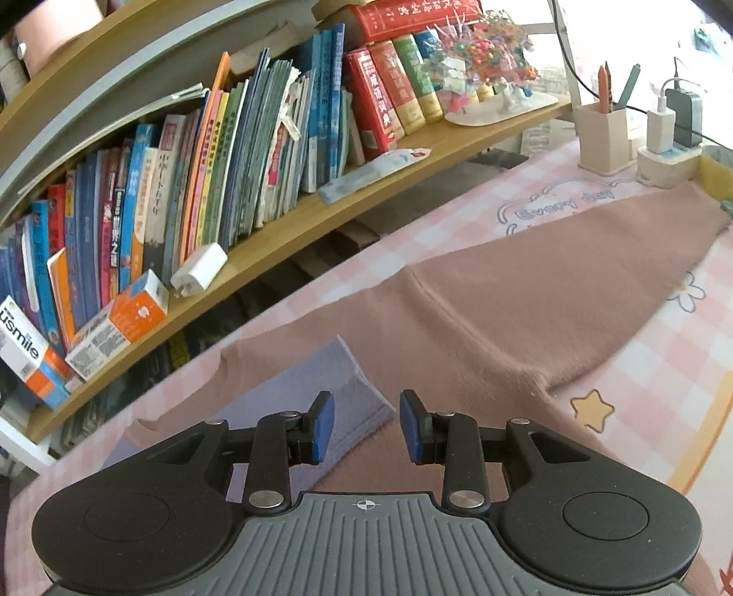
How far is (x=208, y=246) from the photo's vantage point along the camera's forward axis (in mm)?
320

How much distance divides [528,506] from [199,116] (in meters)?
0.387

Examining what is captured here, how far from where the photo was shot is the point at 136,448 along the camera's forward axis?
0.735ft

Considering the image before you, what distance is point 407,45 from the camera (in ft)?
1.166

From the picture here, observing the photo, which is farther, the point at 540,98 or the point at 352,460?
the point at 540,98

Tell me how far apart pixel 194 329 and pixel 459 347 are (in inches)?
16.12

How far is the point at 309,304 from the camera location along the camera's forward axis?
295 mm

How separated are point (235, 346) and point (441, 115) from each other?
1.378ft

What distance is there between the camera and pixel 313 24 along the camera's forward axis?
347 mm

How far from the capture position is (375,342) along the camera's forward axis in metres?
0.222

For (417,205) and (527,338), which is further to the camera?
(417,205)

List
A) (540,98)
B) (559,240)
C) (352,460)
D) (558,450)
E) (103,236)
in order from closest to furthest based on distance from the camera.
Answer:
1. (558,450)
2. (352,460)
3. (559,240)
4. (103,236)
5. (540,98)

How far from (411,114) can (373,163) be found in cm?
14.2

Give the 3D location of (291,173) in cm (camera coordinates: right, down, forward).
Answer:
(-8.4, -15.7, 34.7)

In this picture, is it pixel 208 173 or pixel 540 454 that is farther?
pixel 208 173

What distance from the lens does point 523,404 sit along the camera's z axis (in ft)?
0.494

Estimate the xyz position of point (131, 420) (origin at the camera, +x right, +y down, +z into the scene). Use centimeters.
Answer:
(-23.7, 10.3, 27.4)

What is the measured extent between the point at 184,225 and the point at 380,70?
313 mm

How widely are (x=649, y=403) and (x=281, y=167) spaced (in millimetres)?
381

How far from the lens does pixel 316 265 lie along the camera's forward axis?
472mm

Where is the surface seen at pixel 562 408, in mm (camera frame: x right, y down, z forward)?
(99, 47, 150)

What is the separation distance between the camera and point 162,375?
15.49 inches

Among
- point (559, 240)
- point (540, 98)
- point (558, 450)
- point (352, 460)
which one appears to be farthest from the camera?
point (540, 98)
